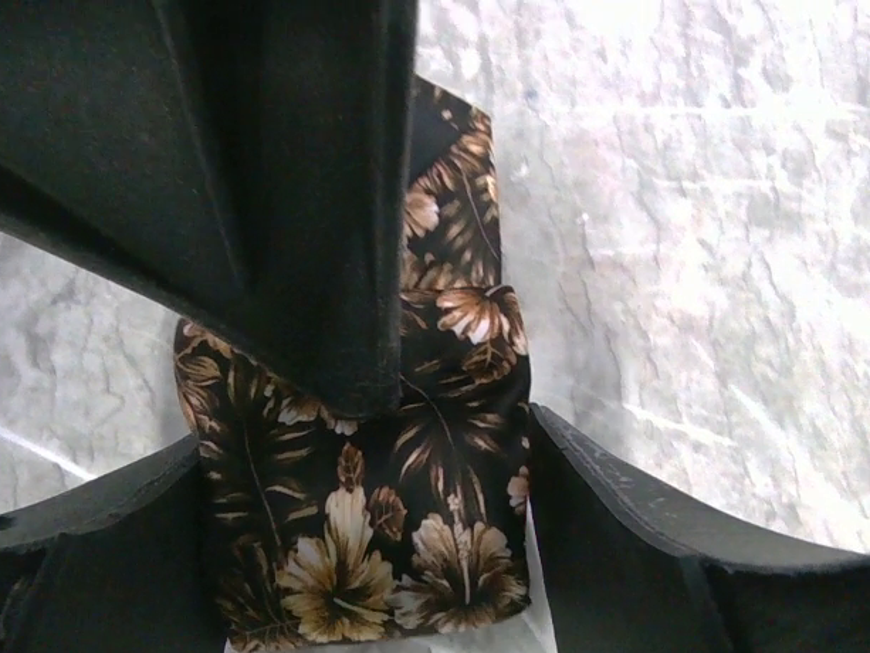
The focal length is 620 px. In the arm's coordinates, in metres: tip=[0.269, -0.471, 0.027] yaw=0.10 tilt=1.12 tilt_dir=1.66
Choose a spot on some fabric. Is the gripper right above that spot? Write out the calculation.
Fabric: at (365, 514)
Where the gripper would land: (394, 416)
Offset right in the image ≈ -0.004 m
Offset up in the image ≈ -0.022 m
Image right, in the arm's axes = (cos(yaw), sin(yaw)) = (cos(0.10), sin(0.10)) = (0.995, 0.100)
Image up, in the arm's axes = (-sin(yaw), cos(yaw)) = (-0.100, 0.995)
Move = offset right × image right + offset up × image up = -0.004 × (0.995, 0.100) + (-0.022) × (-0.100, 0.995) = (-0.002, -0.022) m
Target = tip + move = (0.269, -0.471) + (-0.002, -0.022) = (0.267, -0.493) m
Length of the move = √((-0.002)² + (-0.022)²) = 0.022 m
Lined up (within 0.02 m)? 0.022 ≥ 0.02, so no
